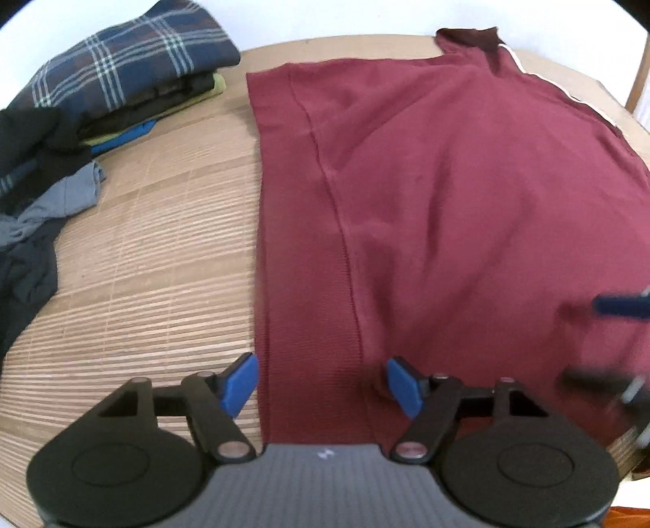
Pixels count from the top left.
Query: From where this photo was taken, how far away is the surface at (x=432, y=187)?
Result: 23.5 centimeters.
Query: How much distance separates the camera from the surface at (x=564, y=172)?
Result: 24.9 centimeters.
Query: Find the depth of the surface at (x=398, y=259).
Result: 20.3 centimeters.
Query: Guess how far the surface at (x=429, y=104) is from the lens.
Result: 29.1 centimeters.
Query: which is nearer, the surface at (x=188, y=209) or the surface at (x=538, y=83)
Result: The surface at (x=188, y=209).
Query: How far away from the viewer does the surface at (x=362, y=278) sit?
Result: 20.0 centimeters.
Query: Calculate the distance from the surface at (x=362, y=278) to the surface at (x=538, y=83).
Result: 55.8 centimeters.
